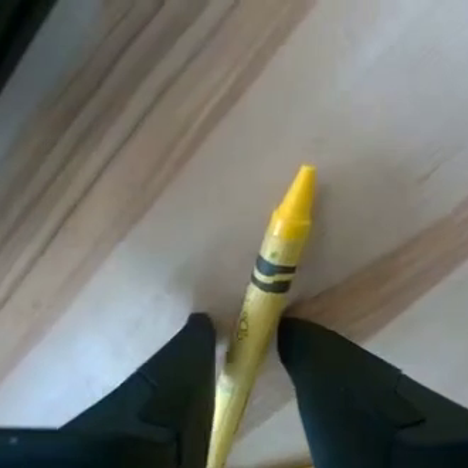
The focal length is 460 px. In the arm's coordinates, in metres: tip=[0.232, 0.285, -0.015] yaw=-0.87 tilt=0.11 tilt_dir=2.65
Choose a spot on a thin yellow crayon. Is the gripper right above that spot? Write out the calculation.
Thin yellow crayon: pixel (268, 282)
Going straight down, the gripper lands at: (261, 339)
Offset right in the image ≈ 0.001 m
Offset up in the image ≈ 0.021 m
Image right, in the arm's axes = (cos(yaw), sin(yaw)) = (cos(-0.87), sin(-0.87)) = (0.645, -0.764)
Image up, in the arm's axes = (-sin(yaw), cos(yaw)) = (0.764, 0.645)
Move = offset right × image right + offset up × image up = 0.001 × (0.645, -0.764) + 0.021 × (0.764, 0.645) = (0.017, 0.013) m
New position = tip + move = (0.232, 0.285) + (0.017, 0.013) = (0.249, 0.298) m
Length of the move = √(0.017² + 0.013²) = 0.021 m
Lined up (within 0.02 m)? 0.021 ≥ 0.02, so no
